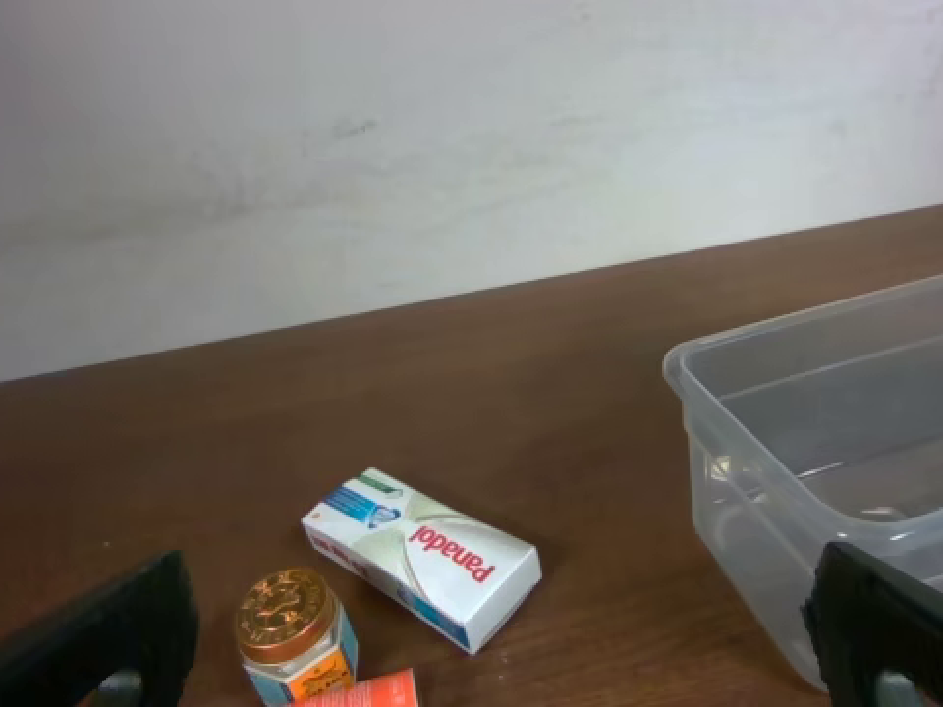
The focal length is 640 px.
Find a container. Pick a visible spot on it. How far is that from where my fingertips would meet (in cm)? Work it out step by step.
Where the fingertips would meet: at (502, 581), depth ≈ 9.5 cm
Container: at (295, 635), depth ≈ 23.8 cm
Forward = object depth - fingertip depth = 23.8 - 9.5 = 14.3 cm
Right of the fingertips ≈ -7.9 cm
Down from the fingertips ≈ 7.1 cm
Straight-line distance = √(forward² + right² + down²) = √(14.3² + (-7.9)² + 7.1²) = 17.8 cm
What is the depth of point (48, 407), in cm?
54.4
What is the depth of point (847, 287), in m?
0.53
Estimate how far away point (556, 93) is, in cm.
55.5
